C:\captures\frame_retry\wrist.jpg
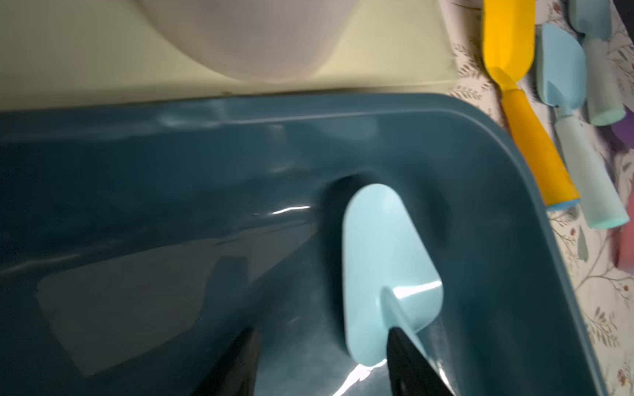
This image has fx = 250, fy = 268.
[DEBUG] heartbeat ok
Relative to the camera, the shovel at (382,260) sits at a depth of 134 mm.
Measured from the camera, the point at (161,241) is 121 mm away.
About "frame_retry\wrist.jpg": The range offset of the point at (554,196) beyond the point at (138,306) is 76 mm.
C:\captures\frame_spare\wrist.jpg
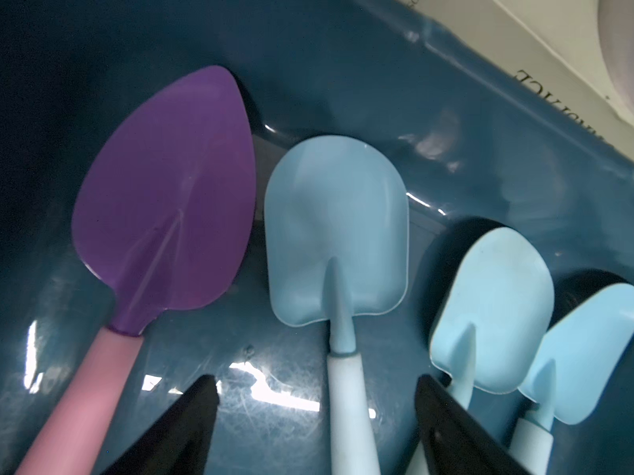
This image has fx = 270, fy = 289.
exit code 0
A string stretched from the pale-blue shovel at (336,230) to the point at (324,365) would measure 70 mm.
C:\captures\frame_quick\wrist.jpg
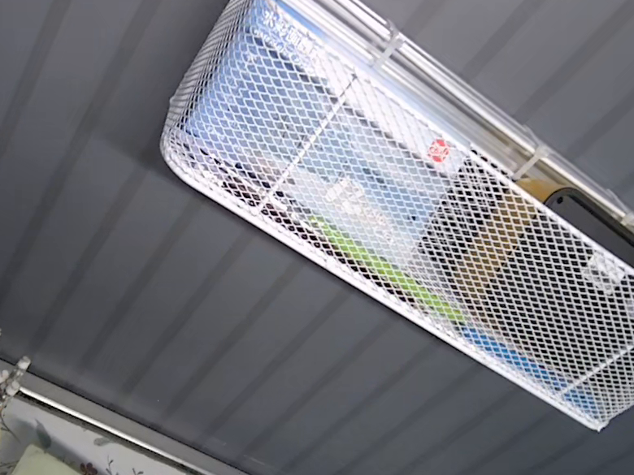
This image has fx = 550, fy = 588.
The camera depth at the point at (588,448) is 714 mm.
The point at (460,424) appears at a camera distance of 674 mm.
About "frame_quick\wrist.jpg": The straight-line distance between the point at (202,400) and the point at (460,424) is 289 mm.
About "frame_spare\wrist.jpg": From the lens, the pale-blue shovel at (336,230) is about 130 mm away.
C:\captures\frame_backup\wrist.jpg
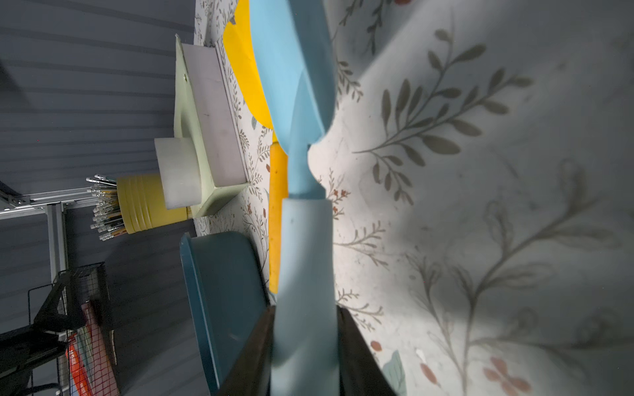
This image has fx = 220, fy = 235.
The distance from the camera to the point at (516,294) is 71 mm.
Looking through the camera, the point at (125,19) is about 369 mm away.
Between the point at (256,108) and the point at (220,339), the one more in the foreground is the point at (256,108).
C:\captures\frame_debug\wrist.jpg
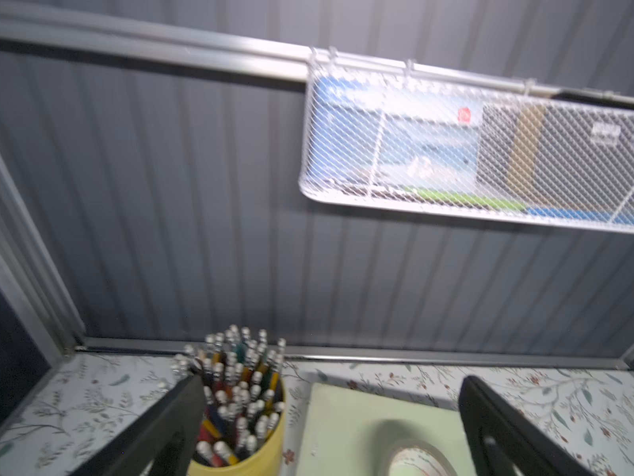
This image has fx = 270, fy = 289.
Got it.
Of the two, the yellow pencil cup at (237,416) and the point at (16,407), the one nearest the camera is the yellow pencil cup at (237,416).
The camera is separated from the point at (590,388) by 502 mm.
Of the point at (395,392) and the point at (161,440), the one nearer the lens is the point at (161,440).
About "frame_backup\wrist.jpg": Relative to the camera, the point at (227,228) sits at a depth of 388 mm.
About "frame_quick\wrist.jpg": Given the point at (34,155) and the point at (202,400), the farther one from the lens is the point at (202,400).
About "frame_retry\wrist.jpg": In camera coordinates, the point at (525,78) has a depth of 252 mm.
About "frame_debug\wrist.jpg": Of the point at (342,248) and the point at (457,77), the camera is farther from the point at (342,248).
